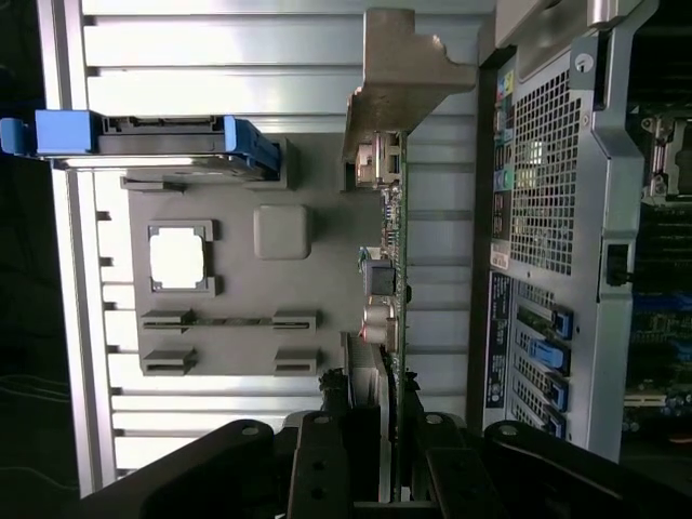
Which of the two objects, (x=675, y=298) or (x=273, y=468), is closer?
(x=273, y=468)

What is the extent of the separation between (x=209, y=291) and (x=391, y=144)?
10.48 inches

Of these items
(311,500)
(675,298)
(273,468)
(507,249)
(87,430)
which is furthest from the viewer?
(87,430)

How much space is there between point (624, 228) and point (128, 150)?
0.240m

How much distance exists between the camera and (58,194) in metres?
0.365

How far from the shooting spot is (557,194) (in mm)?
243

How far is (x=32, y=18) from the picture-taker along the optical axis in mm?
1164

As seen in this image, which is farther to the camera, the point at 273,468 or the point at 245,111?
the point at 245,111

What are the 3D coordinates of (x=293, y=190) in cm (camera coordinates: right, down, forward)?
(-4.2, -6.0, 34.8)

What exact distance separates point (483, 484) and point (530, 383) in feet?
0.863

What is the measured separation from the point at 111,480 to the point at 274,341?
0.212 meters

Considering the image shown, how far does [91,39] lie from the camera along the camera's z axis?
0.351m

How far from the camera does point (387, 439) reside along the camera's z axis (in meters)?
0.121

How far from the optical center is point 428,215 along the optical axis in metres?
0.363

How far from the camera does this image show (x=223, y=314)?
1.213 feet

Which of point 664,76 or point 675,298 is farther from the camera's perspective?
point 675,298

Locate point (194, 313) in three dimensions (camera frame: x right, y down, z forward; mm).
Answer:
(-131, 42, 369)

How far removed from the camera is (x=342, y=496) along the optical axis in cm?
7.6

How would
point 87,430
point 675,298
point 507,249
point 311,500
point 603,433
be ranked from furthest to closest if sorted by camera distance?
point 87,430 → point 675,298 → point 507,249 → point 603,433 → point 311,500

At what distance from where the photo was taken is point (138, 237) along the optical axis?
36.1cm

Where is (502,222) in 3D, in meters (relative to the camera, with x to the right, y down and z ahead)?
(0.121, -0.033, 0.327)

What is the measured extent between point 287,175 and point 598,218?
0.206 m

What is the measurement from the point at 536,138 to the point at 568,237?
7.5cm
